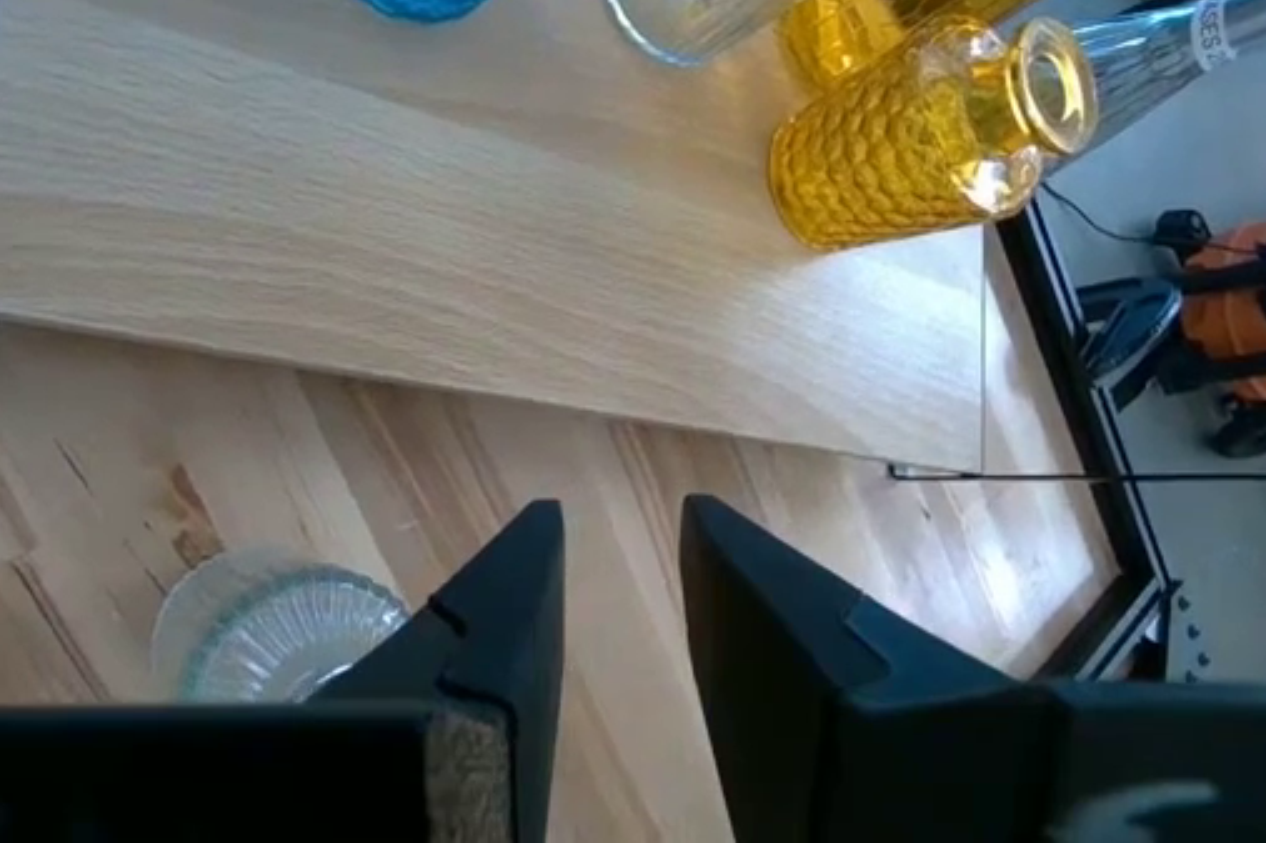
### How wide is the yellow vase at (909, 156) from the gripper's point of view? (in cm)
6.5 cm

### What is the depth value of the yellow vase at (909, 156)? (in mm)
272 mm

